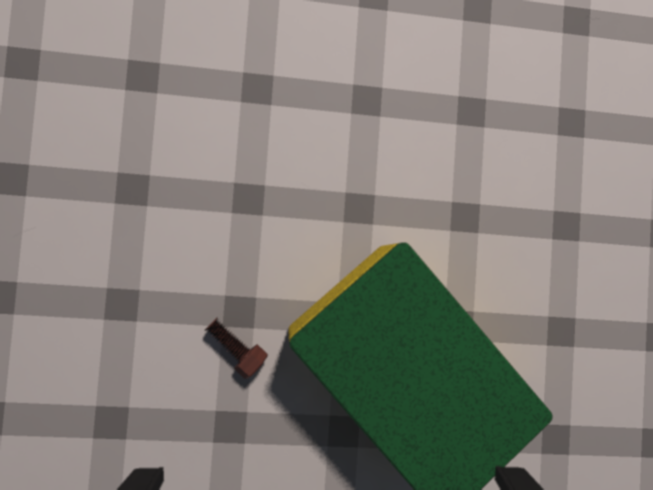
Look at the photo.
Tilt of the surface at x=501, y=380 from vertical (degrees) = 90
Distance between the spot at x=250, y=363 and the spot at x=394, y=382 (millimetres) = 60
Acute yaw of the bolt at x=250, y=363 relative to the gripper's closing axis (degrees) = 43
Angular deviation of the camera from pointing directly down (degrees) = 6
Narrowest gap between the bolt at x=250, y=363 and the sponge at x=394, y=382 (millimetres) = 12
